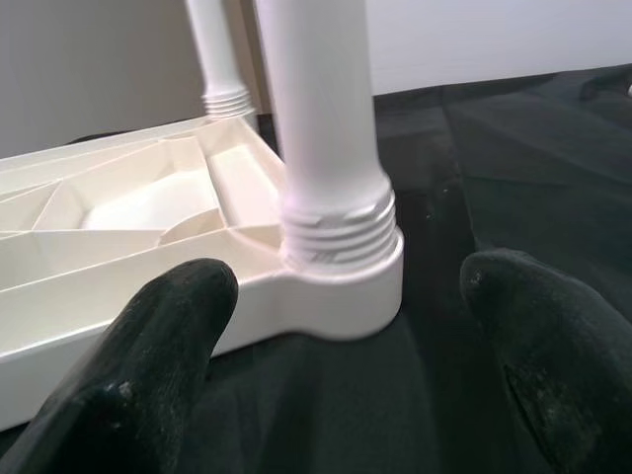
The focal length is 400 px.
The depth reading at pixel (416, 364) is 183 mm.
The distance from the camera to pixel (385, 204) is 175 mm.
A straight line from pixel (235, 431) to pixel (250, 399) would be 15 mm long.
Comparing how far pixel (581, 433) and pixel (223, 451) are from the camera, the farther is pixel (223, 451).
